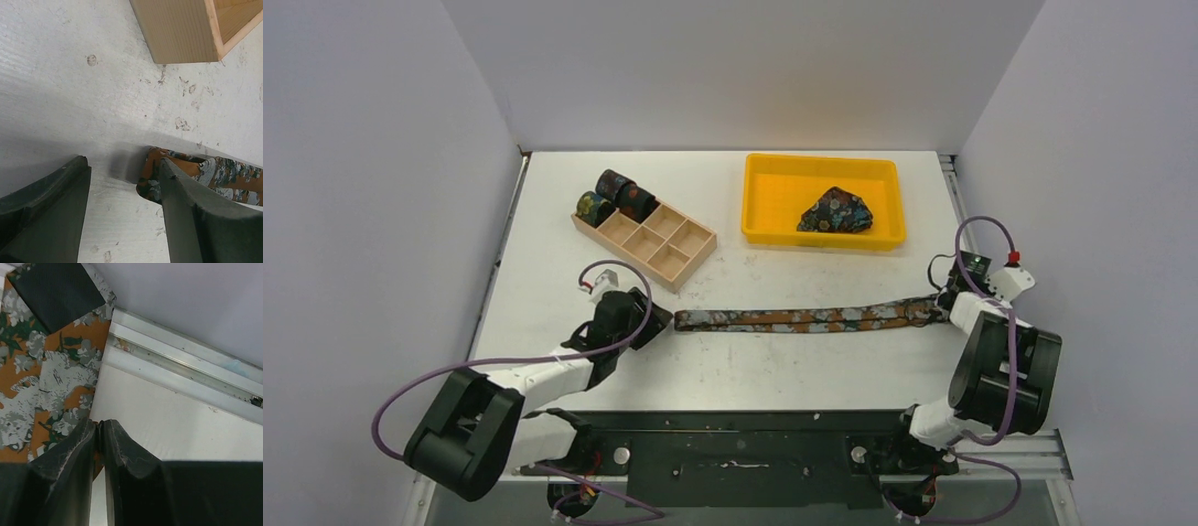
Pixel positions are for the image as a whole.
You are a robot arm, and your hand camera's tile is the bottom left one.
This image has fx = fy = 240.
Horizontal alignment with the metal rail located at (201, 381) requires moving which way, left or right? right
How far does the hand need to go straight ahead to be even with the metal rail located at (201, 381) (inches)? 2.0 inches
